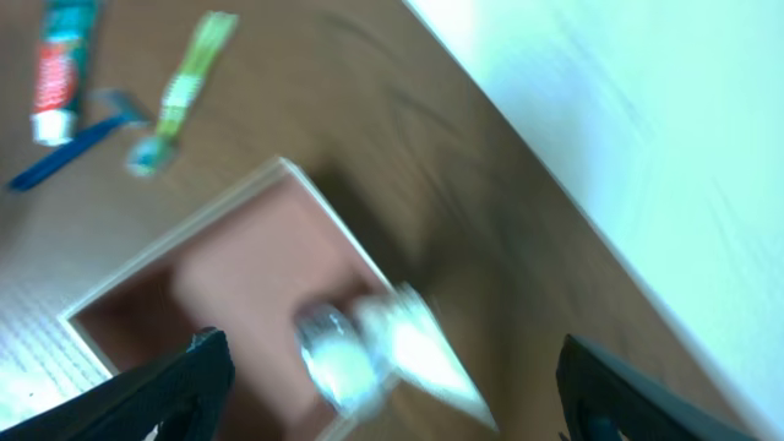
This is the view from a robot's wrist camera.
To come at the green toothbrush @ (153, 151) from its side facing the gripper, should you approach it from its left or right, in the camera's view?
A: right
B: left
A: right
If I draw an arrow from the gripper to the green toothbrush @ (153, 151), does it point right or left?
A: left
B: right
A: left
